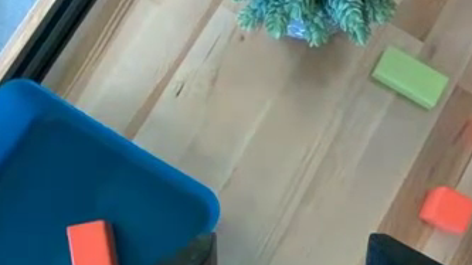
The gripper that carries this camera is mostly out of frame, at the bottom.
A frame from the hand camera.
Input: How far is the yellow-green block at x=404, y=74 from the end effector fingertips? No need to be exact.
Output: 34 centimetres
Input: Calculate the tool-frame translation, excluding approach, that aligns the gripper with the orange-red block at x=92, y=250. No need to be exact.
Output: left 14 centimetres and down 12 centimetres
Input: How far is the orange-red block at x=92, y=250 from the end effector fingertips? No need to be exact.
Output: 28 centimetres
